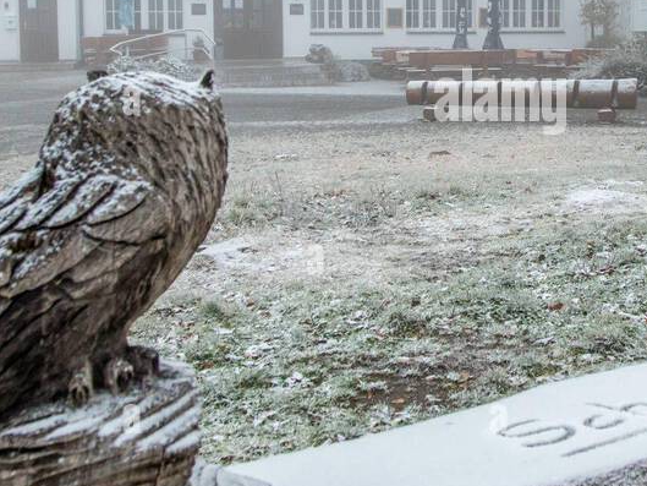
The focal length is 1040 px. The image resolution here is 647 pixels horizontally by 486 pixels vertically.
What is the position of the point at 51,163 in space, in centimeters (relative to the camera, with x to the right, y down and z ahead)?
(-46, -14, 191)

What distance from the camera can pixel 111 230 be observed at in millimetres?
1812

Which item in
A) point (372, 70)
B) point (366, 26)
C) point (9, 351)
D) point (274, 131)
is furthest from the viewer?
point (366, 26)

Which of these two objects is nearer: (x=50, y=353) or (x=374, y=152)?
(x=50, y=353)

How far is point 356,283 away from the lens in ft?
20.1

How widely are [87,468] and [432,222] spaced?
20.1 ft

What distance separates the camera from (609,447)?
2371mm

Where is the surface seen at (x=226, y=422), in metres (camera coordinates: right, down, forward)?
(-0.35, 0.68, 4.18)

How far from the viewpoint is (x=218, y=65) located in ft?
93.7

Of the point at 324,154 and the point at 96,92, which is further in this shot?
the point at 324,154

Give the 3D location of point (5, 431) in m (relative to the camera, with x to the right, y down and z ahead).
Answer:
(-0.49, 0.29, 1.78)

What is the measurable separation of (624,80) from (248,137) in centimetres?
604

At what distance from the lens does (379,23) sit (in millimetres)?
30418

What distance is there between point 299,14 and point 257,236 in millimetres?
23615

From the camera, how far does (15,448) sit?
1.77 metres

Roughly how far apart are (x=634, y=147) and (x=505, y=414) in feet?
31.6

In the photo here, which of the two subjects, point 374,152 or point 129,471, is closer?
point 129,471

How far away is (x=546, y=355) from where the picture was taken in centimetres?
470

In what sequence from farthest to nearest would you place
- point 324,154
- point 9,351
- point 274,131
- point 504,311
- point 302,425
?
point 274,131, point 324,154, point 504,311, point 302,425, point 9,351

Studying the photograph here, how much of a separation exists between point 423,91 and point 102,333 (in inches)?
562

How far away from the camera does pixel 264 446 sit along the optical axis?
393cm

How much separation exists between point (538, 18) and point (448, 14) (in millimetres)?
2760

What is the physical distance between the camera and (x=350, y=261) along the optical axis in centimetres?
670
